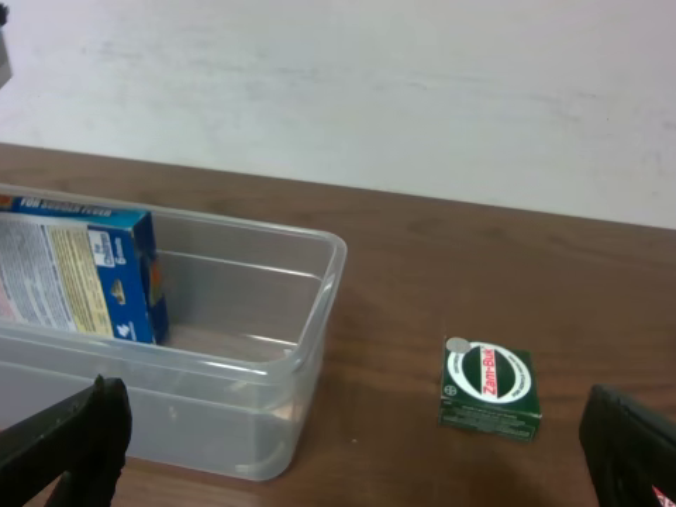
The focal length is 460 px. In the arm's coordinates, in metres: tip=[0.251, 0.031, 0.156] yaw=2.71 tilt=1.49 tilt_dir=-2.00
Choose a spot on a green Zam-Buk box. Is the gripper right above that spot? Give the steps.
Green Zam-Buk box: pixel (489, 387)
Spot straight below the gripper: below the image
Gap right in the image: about 0.091 m
Gap up in the image: about 0.150 m
Image right, in the arm's axes = (cos(yaw), sin(yaw)) = (cos(2.71), sin(2.71)) = (-0.908, 0.418)
Image up, in the arm's axes = (-sin(yaw), cos(yaw)) = (-0.418, -0.908)
Move = gap right * image right + gap up * image up = 0.091 * (-0.908, 0.418) + 0.150 * (-0.418, -0.908) = (-0.145, -0.098) m
Goal = tip + move = (0.251, 0.031) + (-0.145, -0.098) = (0.106, -0.067) m
Length of the move = sqrt((-0.145)^2 + (-0.098)^2) = 0.175 m
Lined up (within 0.02 m)? 0.175 >= 0.02, so no
